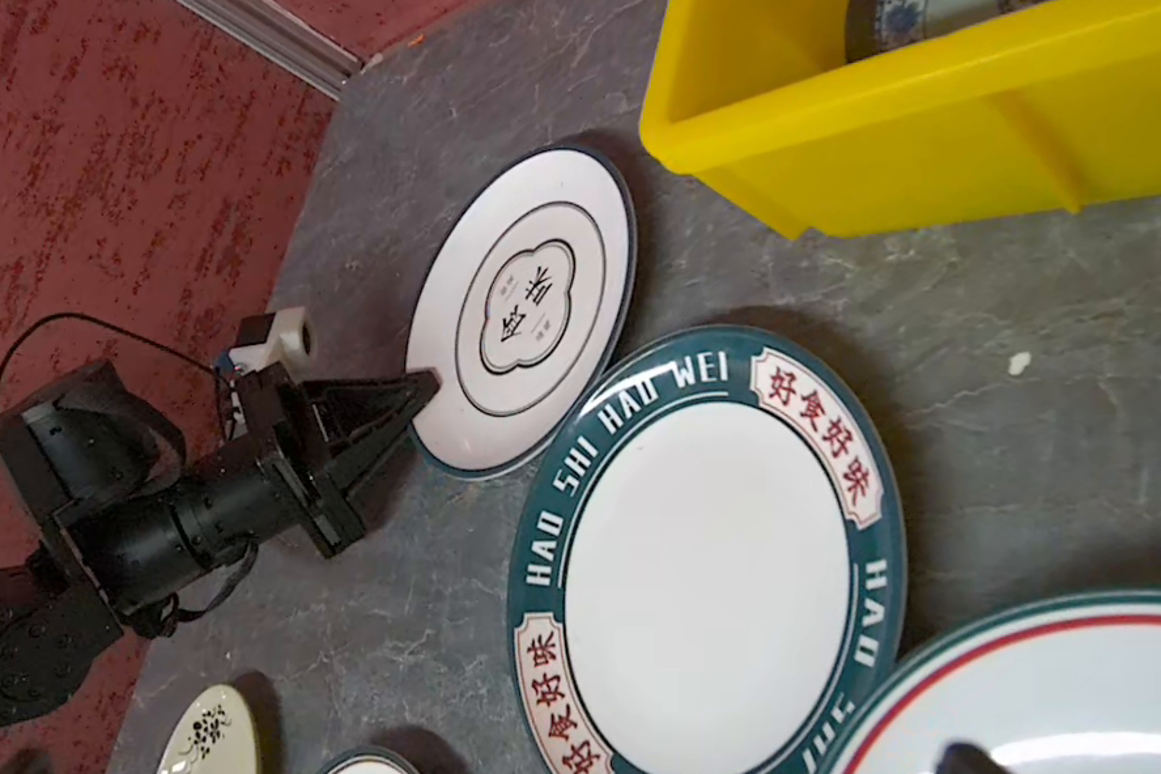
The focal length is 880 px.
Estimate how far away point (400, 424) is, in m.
0.51
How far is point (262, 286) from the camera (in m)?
0.89
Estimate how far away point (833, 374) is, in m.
0.31
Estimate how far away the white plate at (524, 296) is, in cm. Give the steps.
Actual size ≈ 18.1 cm
Opposite edges: (455, 474), (584, 151)
Size in the image = √((584 - 455)² + (474 - 151)²) = 348 px
Depth = focal length × actual size / size in the image = 880 × 18.1 / 348 = 45.8 cm
